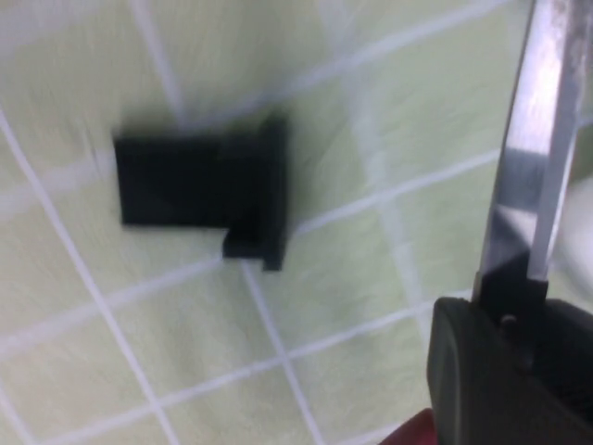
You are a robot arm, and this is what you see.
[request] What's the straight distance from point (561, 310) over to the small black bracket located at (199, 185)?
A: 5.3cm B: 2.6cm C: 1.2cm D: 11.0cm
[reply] D
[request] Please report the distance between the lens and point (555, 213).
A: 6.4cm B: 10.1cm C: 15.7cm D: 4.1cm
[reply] B
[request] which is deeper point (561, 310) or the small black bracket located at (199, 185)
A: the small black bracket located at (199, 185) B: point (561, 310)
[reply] A
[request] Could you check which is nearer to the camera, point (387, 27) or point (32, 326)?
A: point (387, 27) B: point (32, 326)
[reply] A
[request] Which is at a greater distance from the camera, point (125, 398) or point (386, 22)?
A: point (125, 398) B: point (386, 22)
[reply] A
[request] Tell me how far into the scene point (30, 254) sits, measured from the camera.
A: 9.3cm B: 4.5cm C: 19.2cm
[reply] C
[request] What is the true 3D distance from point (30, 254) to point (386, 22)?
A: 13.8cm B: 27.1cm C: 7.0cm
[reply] A
